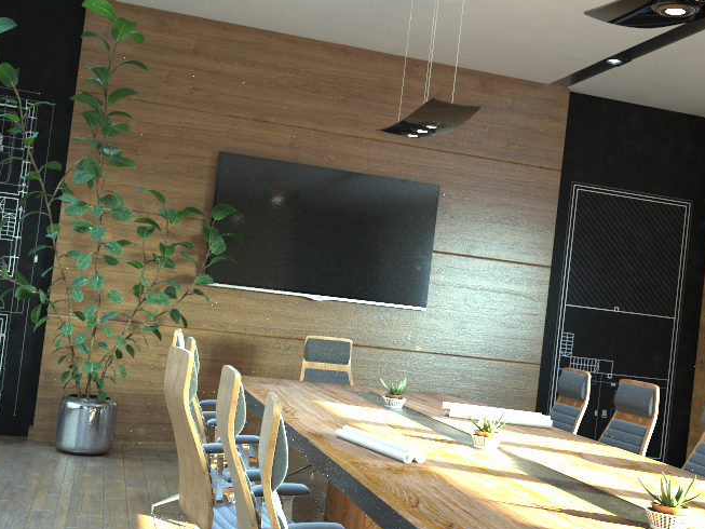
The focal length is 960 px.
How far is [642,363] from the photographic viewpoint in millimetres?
9446

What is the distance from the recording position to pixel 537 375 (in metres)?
9.05

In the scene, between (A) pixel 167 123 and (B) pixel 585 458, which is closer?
(B) pixel 585 458

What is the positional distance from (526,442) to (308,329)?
393cm

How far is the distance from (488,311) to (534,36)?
261cm

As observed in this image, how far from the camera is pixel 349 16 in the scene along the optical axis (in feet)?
25.5

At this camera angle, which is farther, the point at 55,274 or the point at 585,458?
the point at 55,274

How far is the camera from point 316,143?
856 cm

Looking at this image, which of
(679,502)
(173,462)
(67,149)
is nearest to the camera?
(679,502)

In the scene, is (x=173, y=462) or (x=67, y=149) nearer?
(x=173, y=462)

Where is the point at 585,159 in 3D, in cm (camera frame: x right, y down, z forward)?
(229, -103, 932)

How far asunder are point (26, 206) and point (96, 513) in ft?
10.8

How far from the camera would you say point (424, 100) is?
882cm

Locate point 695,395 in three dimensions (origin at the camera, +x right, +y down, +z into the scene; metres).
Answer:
(3.39, 1.30, 9.33)

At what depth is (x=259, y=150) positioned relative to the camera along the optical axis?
843cm

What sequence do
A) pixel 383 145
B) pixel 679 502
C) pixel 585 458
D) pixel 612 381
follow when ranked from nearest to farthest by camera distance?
pixel 679 502, pixel 585 458, pixel 383 145, pixel 612 381

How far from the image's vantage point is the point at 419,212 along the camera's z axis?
343 inches

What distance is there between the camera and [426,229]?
8.73 meters

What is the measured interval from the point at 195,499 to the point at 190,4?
5118mm

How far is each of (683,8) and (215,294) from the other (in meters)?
5.69

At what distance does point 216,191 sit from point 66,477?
9.15 ft

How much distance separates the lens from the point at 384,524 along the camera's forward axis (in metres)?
2.87

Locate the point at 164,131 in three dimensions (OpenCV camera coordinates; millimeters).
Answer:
(-1600, -1137, 8238)
